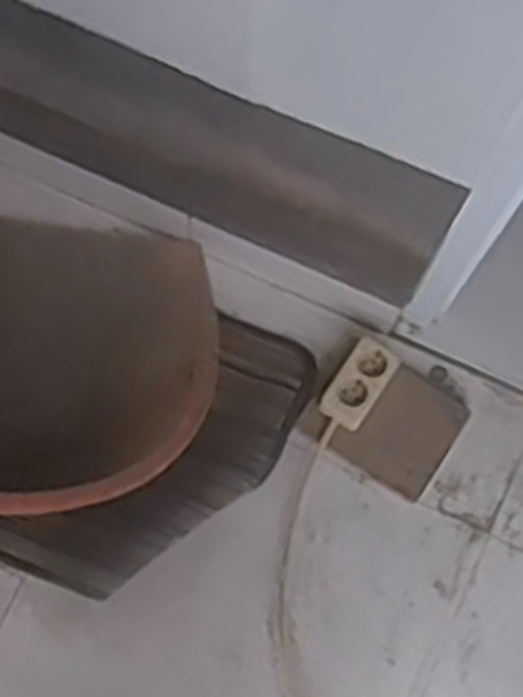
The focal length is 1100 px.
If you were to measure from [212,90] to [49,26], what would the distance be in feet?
0.58

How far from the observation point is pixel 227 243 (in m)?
1.39

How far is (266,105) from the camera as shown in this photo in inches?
39.51

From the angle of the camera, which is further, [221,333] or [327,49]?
[221,333]

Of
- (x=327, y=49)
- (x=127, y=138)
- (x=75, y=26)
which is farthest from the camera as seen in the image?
(x=127, y=138)

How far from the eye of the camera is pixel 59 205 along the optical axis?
1416 millimetres

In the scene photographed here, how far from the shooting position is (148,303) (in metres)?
1.32

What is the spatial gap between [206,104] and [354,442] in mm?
463

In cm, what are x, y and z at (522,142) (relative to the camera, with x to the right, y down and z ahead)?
(21.1, -16.6, 91.9)

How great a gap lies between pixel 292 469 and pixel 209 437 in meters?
0.11

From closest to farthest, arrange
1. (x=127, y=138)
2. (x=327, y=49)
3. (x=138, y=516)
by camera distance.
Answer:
1. (x=327, y=49)
2. (x=127, y=138)
3. (x=138, y=516)

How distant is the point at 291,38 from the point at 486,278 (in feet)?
2.31

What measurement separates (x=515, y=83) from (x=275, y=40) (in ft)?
0.66

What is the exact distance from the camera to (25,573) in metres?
1.29

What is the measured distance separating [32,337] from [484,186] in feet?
1.94

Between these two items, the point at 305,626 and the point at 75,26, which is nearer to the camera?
the point at 75,26

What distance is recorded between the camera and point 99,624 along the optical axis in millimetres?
1275

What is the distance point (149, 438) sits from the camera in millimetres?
1313

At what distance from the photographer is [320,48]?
3.016 ft

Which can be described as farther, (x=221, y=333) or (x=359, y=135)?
(x=221, y=333)

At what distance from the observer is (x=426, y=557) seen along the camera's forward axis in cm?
131.6

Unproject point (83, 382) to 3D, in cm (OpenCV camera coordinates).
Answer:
(-21.7, 4.2, 132.8)

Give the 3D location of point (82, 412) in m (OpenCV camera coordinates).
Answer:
(-0.219, 0.079, 1.328)
